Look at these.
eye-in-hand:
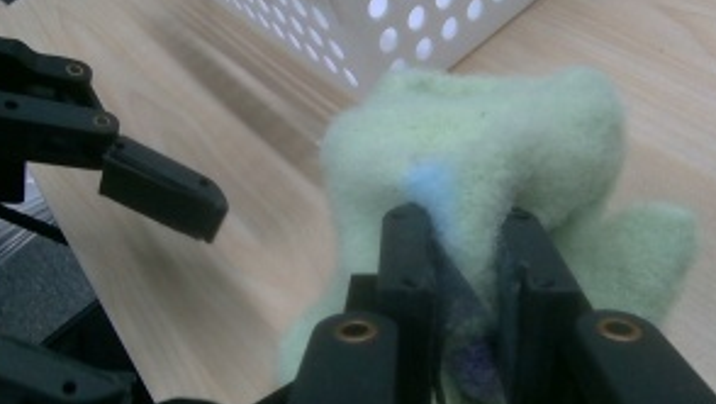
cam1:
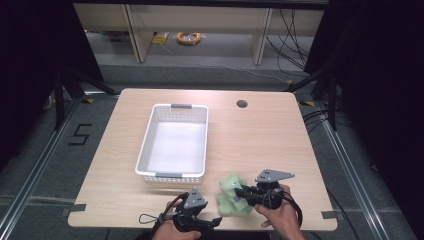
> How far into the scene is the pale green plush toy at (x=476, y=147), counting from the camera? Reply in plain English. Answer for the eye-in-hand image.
The camera's distance to the pale green plush toy at (x=476, y=147) comes out to 99 mm.
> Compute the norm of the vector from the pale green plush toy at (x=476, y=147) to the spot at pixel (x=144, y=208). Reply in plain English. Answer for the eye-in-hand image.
As the crow flies, the pale green plush toy at (x=476, y=147) to the spot at pixel (x=144, y=208) is 129 mm.
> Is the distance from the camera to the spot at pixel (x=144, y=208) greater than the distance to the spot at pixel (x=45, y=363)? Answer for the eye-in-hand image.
yes
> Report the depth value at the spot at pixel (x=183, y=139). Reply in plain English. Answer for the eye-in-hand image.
Measured from the camera, the spot at pixel (x=183, y=139) is 273 mm away.
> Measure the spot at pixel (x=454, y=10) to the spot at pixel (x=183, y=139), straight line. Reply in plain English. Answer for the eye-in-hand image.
Going straight from the spot at pixel (x=454, y=10) to the spot at pixel (x=183, y=139) covers 146 mm.
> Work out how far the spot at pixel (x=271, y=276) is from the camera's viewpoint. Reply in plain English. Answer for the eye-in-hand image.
The estimated depth of the spot at pixel (x=271, y=276) from the camera is 208 mm.
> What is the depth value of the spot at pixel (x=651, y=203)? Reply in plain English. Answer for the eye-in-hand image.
The spot at pixel (x=651, y=203) sits 171 mm from the camera.
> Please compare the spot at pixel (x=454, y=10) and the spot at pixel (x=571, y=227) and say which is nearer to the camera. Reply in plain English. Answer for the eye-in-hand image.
Measured from the camera, the closer of the spot at pixel (x=454, y=10) and the spot at pixel (x=571, y=227) is the spot at pixel (x=571, y=227).
